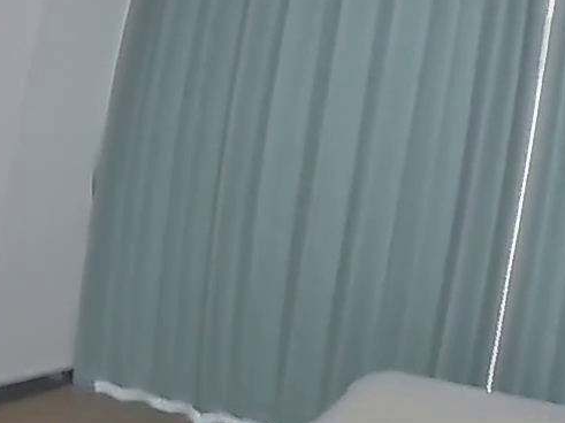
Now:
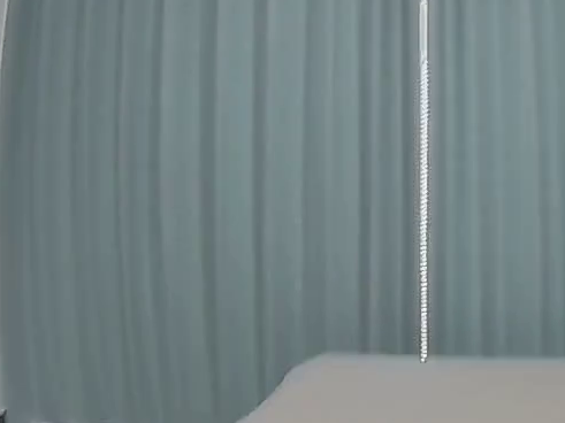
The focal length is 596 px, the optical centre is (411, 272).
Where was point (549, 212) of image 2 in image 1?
out of view
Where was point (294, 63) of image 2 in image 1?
[408, 73]
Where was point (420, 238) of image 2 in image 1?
[506, 267]
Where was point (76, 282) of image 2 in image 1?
[164, 251]
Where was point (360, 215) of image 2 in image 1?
[451, 234]
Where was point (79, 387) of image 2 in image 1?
[150, 352]
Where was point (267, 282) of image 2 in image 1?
[348, 284]
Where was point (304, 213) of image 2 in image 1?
[396, 223]
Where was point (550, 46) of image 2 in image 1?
out of view
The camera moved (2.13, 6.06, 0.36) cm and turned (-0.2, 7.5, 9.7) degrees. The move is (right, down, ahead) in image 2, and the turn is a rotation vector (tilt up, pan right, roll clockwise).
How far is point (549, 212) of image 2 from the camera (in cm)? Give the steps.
In image 1: out of view, so can't triangulate
Depth ≈ 202.8 cm
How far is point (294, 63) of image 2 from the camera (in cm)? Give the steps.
In image 1: (408, 73)
Lens distortion: too large to triangulate
Depth ≈ 200.7 cm
